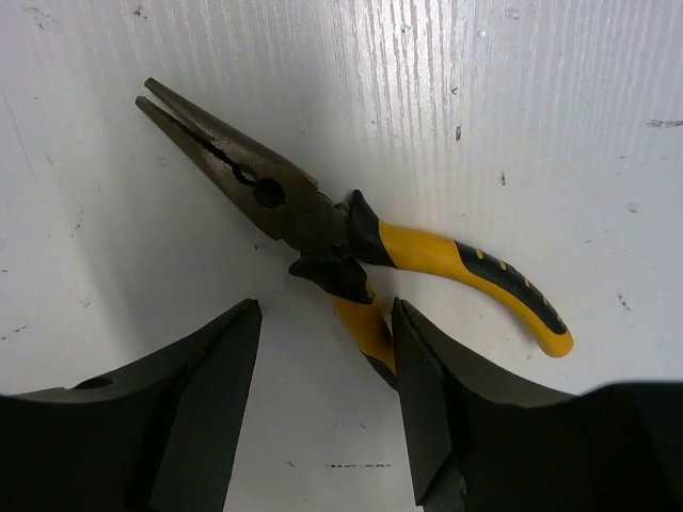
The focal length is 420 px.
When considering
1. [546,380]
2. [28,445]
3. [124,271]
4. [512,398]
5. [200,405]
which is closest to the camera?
[28,445]

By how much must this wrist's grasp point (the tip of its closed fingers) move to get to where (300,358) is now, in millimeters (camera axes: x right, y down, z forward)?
(-10, 20, 11)

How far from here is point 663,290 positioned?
15.4cm

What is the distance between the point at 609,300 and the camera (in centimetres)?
15.5

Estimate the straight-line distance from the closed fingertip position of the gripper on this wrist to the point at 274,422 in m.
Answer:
0.058

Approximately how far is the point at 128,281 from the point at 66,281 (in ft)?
0.070

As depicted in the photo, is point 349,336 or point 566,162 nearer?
point 566,162

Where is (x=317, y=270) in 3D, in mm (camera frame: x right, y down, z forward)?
(-8, 3, 135)

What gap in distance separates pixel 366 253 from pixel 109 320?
9.7cm

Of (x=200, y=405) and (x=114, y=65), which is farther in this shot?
(x=114, y=65)

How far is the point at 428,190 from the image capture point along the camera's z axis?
0.447ft

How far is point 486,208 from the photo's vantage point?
0.458ft

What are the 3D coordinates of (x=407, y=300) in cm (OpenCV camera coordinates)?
(2.4, 1.4, 15.2)

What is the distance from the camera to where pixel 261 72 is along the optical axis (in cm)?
12.1

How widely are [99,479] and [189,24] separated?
4.46 inches

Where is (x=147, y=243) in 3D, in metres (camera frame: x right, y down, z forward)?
(-0.065, -0.006, 0.140)

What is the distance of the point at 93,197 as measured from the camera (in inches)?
5.24

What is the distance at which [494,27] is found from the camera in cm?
11.9

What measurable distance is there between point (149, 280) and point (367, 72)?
99mm

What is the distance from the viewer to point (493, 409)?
0.173 ft

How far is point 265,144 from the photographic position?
0.423 ft

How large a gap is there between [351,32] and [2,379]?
0.582 feet

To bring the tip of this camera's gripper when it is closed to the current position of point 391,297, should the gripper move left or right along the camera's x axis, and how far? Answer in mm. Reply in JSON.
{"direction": "right", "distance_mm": 24}

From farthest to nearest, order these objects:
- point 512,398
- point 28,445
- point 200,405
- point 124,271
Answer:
point 124,271
point 200,405
point 512,398
point 28,445

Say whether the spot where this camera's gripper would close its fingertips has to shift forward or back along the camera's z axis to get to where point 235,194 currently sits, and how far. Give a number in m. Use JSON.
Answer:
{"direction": "back", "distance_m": 0.024}

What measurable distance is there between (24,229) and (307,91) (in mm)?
104
